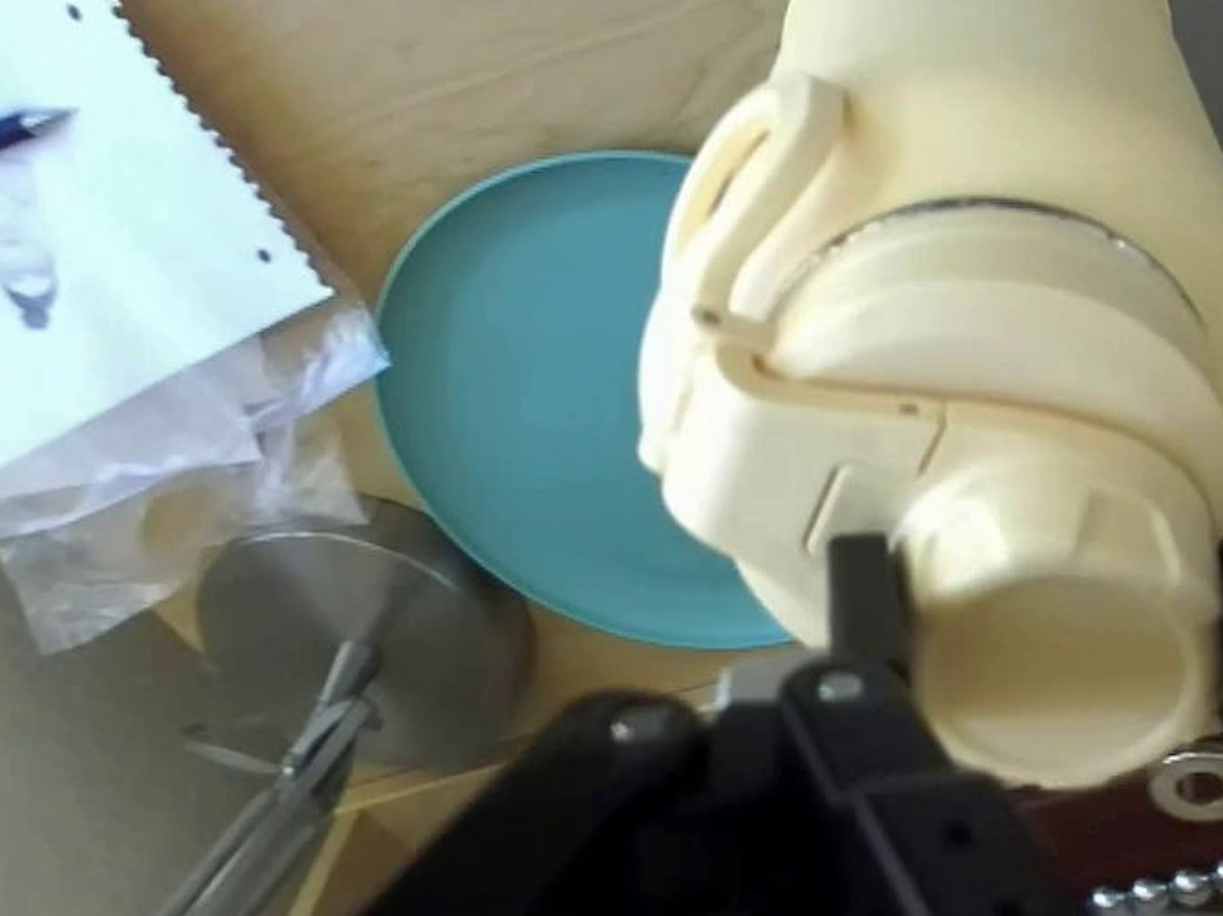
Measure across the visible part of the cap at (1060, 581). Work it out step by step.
Physical span ≈ 4.3 cm
Opposite edges: (1046, 452), (1082, 785)
Span in the image = √((1082 − 1046)² + (785 − 452)²) = 335 px
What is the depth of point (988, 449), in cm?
16.5
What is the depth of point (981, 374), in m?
0.17
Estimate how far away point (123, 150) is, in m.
0.53
